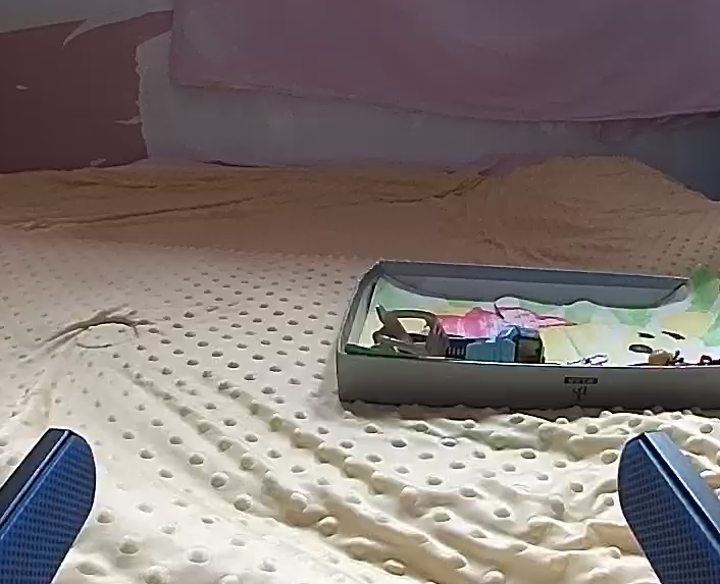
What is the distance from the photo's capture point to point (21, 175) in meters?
1.24

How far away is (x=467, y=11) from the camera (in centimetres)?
121.5

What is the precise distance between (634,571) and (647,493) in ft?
0.62

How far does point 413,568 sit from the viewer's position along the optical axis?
27.3 centimetres

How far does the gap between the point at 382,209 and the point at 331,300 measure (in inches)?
23.91

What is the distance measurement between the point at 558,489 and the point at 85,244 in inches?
24.20

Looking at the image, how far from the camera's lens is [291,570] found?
24.4 cm

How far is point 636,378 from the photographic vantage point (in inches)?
15.10

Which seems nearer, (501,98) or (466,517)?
(466,517)

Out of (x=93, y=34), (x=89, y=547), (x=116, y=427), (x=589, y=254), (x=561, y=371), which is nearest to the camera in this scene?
(x=89, y=547)

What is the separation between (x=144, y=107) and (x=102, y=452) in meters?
1.17

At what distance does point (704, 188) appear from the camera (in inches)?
51.46

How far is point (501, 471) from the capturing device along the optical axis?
0.33 meters

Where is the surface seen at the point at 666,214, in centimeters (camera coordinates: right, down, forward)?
(47.6, -11.5, 88.8)

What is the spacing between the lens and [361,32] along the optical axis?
4.062ft

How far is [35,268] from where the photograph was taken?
24.20 inches

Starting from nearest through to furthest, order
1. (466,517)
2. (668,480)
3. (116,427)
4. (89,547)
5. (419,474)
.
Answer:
(668,480) < (89,547) < (466,517) < (419,474) < (116,427)

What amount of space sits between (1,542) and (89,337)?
43.5 centimetres

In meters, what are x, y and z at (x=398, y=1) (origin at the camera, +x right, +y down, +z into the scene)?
(0.081, -0.607, 1.216)

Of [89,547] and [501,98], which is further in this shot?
[501,98]

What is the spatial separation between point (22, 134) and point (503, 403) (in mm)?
1394

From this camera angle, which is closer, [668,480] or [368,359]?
[668,480]

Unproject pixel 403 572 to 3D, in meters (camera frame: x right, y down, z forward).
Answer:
(0.020, 0.131, 0.272)
